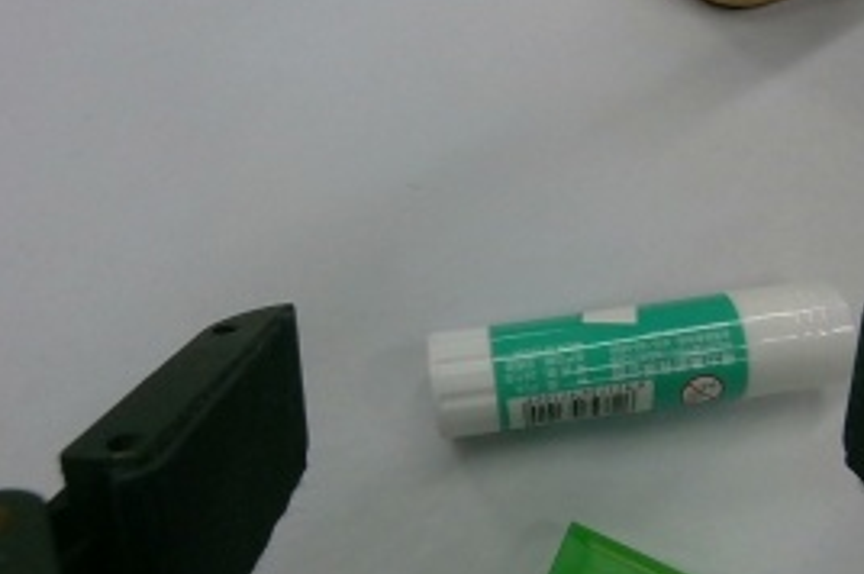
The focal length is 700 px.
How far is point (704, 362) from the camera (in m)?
0.16
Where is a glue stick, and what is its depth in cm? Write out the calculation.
Location: (623, 362)
Opposite edges: (636, 308), (651, 410)
Size in the image = sqrt((651 - 636)**2 + (410 - 308)**2) = 103 px
True size ~ 2.4 cm
Distance from the camera = focal length * true size / size in the image = 700 * 2.4 / 103 = 16.3 cm
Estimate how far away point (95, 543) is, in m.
0.06
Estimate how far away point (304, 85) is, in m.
0.22
